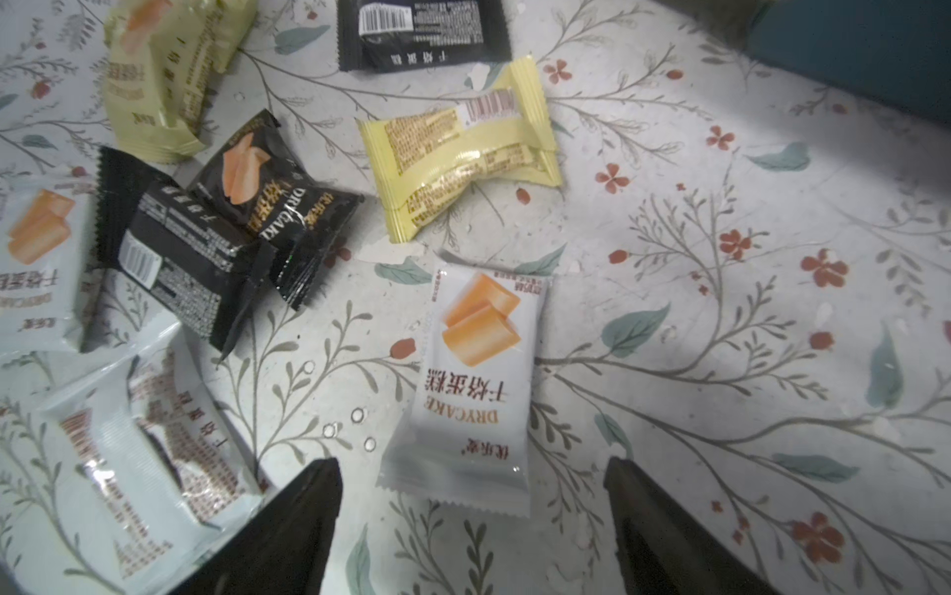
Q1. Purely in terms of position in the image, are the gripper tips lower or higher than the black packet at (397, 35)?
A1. Lower.

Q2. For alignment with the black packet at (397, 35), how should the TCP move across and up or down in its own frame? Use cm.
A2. 3.8 cm left, 12.0 cm up.

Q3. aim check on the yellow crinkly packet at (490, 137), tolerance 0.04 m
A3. No.

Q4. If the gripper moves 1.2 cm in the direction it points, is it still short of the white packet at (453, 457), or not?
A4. Yes.

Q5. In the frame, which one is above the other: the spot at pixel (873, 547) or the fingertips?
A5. The fingertips.

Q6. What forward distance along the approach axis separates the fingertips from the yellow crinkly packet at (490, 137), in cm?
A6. Approx. 7.8 cm.

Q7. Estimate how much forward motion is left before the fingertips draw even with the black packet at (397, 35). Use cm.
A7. Approx. 13.6 cm.

